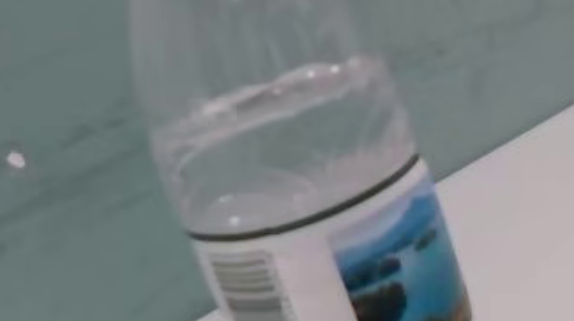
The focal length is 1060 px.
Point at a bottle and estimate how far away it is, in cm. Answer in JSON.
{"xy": [297, 184], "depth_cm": 25.2}
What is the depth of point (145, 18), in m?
0.263
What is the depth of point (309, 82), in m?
0.251
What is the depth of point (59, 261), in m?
0.557
